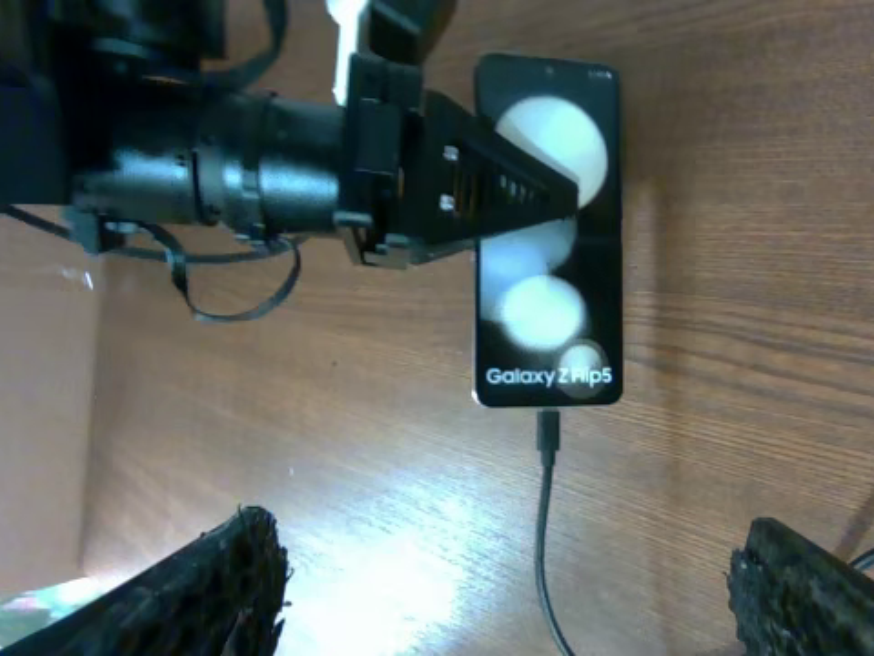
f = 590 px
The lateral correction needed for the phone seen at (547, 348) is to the right.
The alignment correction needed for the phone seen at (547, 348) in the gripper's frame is 1.3 centimeters to the right and 5.0 centimeters down.
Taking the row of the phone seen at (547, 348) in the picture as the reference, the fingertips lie below it.
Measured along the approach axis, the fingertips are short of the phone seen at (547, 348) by 16.9 centimeters.
